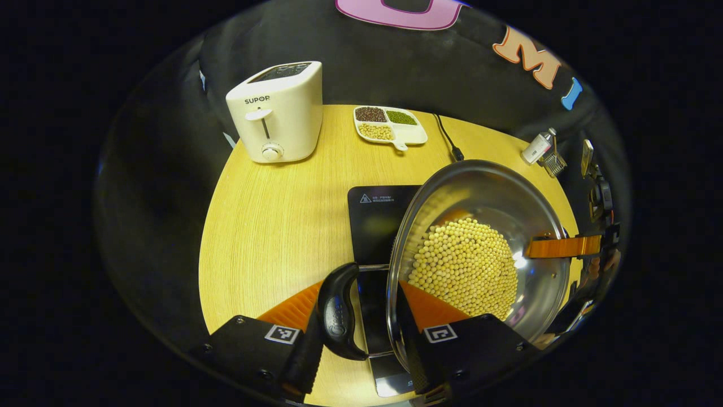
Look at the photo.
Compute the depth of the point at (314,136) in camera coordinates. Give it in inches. It's roughly 10.3 inches from the lens.
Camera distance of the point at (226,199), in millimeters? It's roughly 220 millimeters from the lens.
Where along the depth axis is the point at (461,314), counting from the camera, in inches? I'd estimate 2.9 inches.
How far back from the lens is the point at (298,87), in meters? Roughly 0.154 meters.
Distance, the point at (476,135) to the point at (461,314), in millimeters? 522 millimeters or so.
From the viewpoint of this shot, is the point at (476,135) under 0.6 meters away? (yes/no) yes
